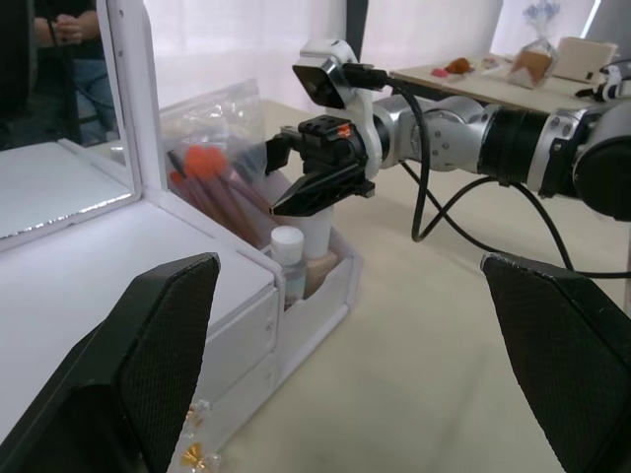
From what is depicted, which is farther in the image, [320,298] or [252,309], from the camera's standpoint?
[320,298]

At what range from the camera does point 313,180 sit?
0.937 feet

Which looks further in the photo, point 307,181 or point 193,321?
point 307,181

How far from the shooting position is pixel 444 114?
12.46 inches

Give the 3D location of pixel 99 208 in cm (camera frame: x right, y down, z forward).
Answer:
(-14.6, -1.7, 26.2)

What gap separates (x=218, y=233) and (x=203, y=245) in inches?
0.50

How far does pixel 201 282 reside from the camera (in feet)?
0.295

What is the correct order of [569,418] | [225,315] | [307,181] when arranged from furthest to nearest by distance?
[307,181] > [225,315] > [569,418]

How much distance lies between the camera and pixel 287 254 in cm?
27.1

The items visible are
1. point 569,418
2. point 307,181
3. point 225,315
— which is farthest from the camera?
point 307,181

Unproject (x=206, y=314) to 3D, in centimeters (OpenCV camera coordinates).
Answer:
(-2.6, 1.9, 9.3)

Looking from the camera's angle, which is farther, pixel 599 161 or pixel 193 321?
pixel 599 161

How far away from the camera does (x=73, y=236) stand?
250 mm

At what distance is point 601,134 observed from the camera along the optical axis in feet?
0.833

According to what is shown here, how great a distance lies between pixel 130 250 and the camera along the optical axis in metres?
0.247

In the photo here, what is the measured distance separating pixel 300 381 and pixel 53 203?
218mm

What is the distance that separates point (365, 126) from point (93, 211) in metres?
0.205

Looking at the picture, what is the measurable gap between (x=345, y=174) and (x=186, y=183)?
13.2cm

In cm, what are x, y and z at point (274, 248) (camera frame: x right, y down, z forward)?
(-2.8, 1.1, 27.5)

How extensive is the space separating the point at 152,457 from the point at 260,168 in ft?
0.951

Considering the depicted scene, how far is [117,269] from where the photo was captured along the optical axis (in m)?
0.232

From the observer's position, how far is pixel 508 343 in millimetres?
90
